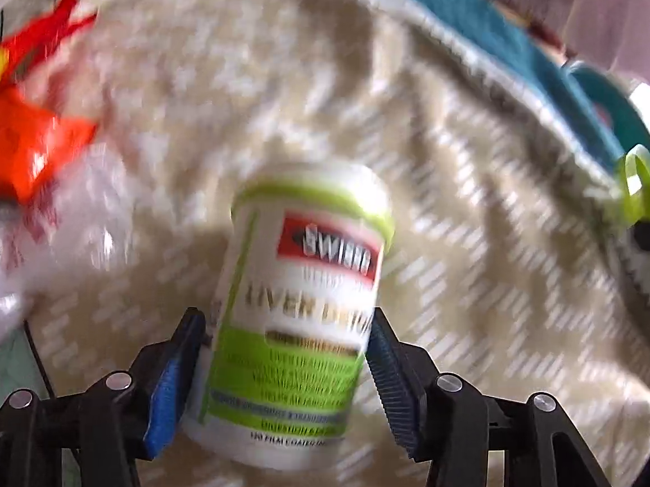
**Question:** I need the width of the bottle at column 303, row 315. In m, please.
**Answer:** It's about 0.045 metres across.

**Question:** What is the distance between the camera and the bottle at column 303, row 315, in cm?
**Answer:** 8.4 centimetres from the camera.

